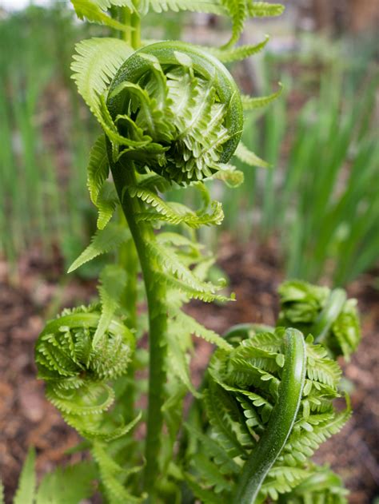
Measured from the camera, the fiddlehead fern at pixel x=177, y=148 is 20 centimetres away.
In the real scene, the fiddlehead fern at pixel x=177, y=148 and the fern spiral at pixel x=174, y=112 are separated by 1 centimetre, point to point.
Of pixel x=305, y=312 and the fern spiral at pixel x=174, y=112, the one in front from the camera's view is the fern spiral at pixel x=174, y=112.
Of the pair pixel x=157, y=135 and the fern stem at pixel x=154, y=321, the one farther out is the fern stem at pixel x=154, y=321.
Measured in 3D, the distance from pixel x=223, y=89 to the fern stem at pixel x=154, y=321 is 9 centimetres.
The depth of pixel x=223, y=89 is 21 centimetres.
